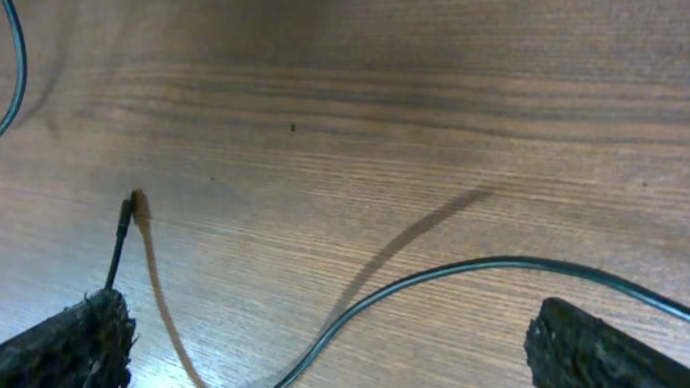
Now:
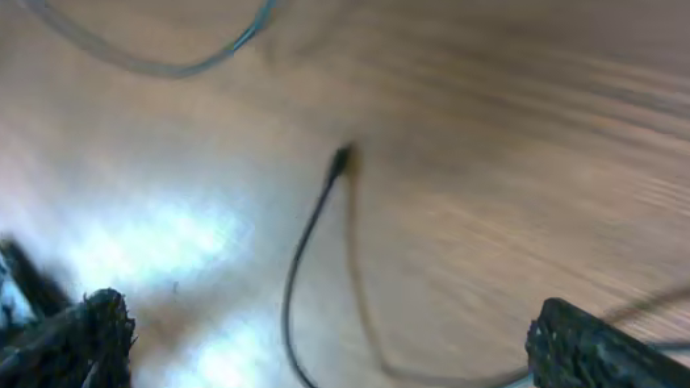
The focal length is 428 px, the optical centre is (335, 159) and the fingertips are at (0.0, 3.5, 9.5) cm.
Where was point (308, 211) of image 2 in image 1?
[108, 267]
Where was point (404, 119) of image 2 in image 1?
[175, 156]
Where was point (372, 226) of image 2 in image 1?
[168, 264]
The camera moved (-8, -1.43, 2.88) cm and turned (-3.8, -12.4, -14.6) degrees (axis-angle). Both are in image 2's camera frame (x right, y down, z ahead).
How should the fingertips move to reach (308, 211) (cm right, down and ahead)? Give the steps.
In image 1: (108, 267)
Lens distortion: small
With the camera's turn undone = (108, 267) rotated by (3.8, 12.4, 14.6) degrees = (203, 186)
Shift in x = 203 − 308 = -105 px
Pixels from centre = 203 − 335 = -132 px
Depth = (focal length × move right − pixels from centre × move ahead) ÷ shift = (428 × (-8) − (-132) × 2.88) ÷ (-105) = (-3424 − (-380.16)) ÷ (-105) = -3043.84 ÷ (-105) = 29.0 cm
Right of the camera = (x − centre x) × depth ÷ focal length = (308 − 335) × 29.0 ÷ 428 = -1.8 cm
Down from the camera = (y − centre y) × depth ÷ focal length = (211 − 159) × 29.0 ÷ 428 = 3.5 cm
Offset = (right, down, depth) − fingertips = (-1.8, 3.5, 29.0) − (0.0, 3.5, 9.5) = (-1.8, 0.0, 19.5) cm
Between the fingers? no
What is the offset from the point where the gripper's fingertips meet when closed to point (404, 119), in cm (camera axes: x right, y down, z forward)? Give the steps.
In image 1: (175, 156)
Lens distortion: small
With the camera's turn undone = (175, 156) rotated by (3.8, 12.4, 14.6) degrees = (282, 102)
Shift in x = 282 − 404 = -122 px
Pixels from centre = 282 − 335 = -53 px
Depth = (focal length × move right − pixels from centre × move ahead) ÷ shift = (428 × (-8) − (-53) × 2.88) ÷ (-122) = (-3424 − (-152.64)) ÷ (-122) = -3271.36 ÷ (-122) = 26.8 cm
Right of the camera = (x − centre x) × depth ÷ focal length = (404 − 335) × 26.8 ÷ 428 = 4.3 cm
Down from the camera = (y − centre y) × depth ÷ focal length = (119 − 159) × 26.8 ÷ 428 = -2.5 cm
Offset = (right, down, depth) − fingertips = (4.3, -2.5, 26.8) − (0.0, 3.5, 9.5) = (4.3, -6.0, 17.3) cm
Between the fingers? no
